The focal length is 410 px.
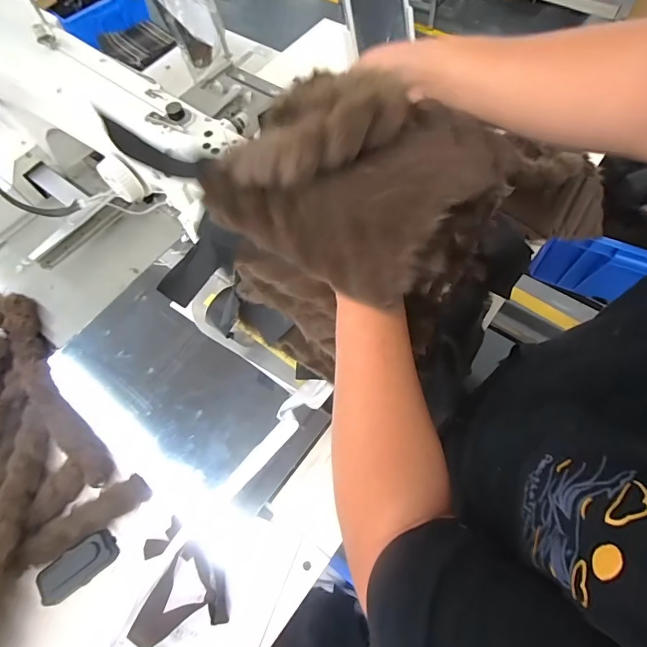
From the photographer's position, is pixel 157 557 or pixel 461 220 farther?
pixel 157 557

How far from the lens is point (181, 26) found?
1068 millimetres

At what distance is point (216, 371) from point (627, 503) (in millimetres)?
586

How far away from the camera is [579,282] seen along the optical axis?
0.95 m

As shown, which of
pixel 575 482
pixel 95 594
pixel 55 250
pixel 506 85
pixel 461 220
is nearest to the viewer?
pixel 575 482

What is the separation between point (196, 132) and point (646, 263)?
2.768ft

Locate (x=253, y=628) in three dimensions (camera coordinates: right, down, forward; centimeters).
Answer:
(-9.0, 39.5, 53.0)

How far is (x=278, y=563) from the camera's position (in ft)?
1.88

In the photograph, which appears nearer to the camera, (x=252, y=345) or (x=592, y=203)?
(x=252, y=345)

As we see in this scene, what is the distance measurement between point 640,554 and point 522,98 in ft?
1.26

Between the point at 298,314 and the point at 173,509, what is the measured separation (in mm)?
360

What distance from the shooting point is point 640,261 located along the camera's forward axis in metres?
0.80

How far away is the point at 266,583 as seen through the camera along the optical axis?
0.56 metres

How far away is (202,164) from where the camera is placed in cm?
49.2

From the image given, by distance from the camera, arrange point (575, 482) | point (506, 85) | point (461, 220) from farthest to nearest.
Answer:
point (506, 85), point (461, 220), point (575, 482)

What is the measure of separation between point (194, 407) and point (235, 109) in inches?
25.93

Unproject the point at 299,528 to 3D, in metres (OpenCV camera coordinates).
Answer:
(-0.034, 0.296, 0.593)

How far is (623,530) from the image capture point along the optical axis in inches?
7.20

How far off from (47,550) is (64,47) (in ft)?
2.52

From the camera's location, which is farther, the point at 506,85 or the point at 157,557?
the point at 157,557

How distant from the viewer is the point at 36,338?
27.90 inches

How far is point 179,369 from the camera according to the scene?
68.4cm

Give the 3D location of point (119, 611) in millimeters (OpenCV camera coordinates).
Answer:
(-274, 386, 550)
